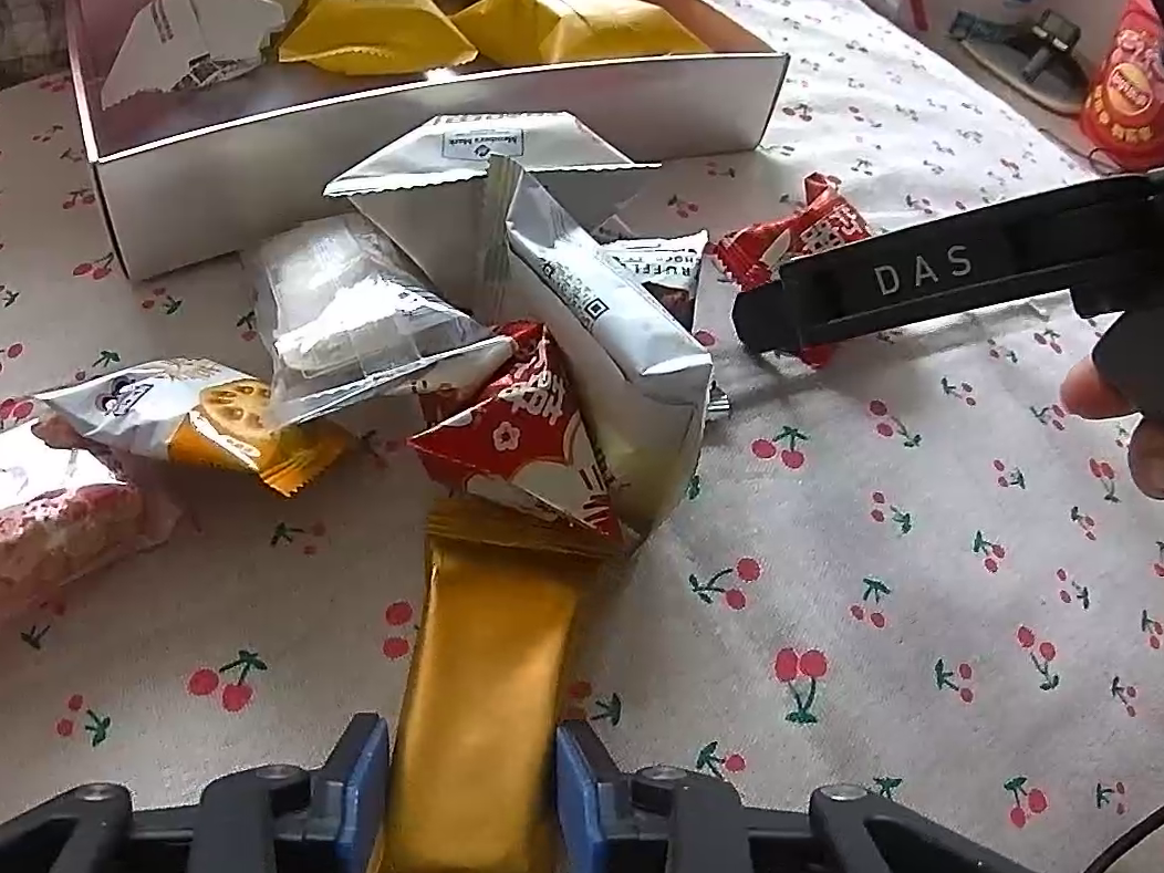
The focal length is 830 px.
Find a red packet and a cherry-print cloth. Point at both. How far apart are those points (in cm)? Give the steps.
Red packet: pixel (516, 448), depth: about 17.1 cm
Cherry-print cloth: pixel (915, 582), depth: about 18.9 cm
Difference across the image: about 10.9 cm
Depth difference = 18.9 - 17.1 = 1.8 cm
Distance = sqrt(difference across the image^2 + depth difference^2) = sqrt(10.9^2 + 1.8^2) = 11.0 cm
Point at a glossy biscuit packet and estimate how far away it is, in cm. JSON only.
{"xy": [367, 18], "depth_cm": 26.4}
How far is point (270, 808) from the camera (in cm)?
9.4
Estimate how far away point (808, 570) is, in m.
0.190
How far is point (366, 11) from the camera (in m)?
0.263
